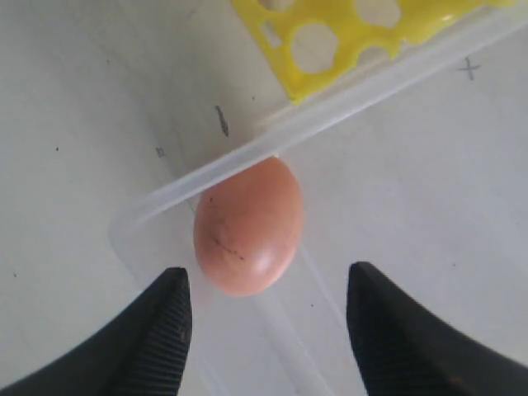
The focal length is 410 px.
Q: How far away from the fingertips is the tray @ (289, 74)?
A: 72 mm
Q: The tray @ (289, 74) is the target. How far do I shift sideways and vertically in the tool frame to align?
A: right 8 mm, up 59 mm
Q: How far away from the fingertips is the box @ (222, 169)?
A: 76 mm
